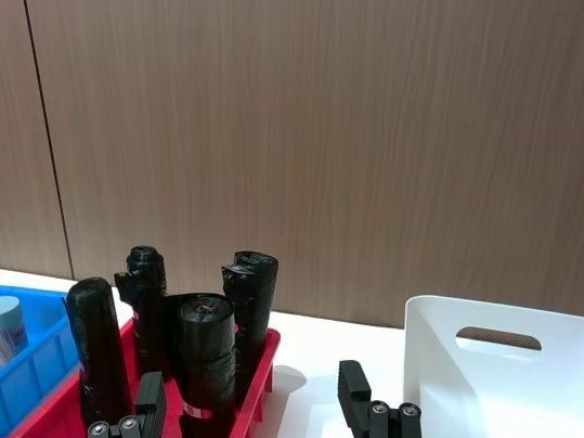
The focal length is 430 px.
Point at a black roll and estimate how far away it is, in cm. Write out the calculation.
Location: (105, 397)
Edges: (78, 354), (120, 348)
Size in the image = sqrt((120 - 78)^2 + (354 - 348)^2) = 42 px
Actual size: about 3.6 cm
Depth = focal length * actual size / size in the image = 430 * 3.6 / 42 = 36.9 cm
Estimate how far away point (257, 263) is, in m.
0.421
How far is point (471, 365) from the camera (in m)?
0.456
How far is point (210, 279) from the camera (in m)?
0.676
